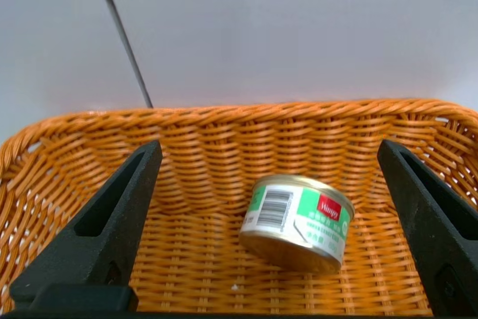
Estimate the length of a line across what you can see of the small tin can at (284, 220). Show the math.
Actual span ≈ 6.0 cm
Endpoints: (247, 211), (346, 235)
Apparent span = √((346 − 247)² + (235 − 211)²) = 102 px
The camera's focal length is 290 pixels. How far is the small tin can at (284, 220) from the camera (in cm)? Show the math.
Depth = focal length × actual span ÷ apparent span = 290 × 6.0 ÷ 102 = 17.1 cm
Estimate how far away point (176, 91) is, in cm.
18.4
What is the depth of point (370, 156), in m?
0.198
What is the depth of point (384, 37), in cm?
16.1
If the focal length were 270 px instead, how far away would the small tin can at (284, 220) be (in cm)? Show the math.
Depth = focal length × actual span ÷ apparent span = 270 × 6.0 ÷ 102 = 15.9 cm
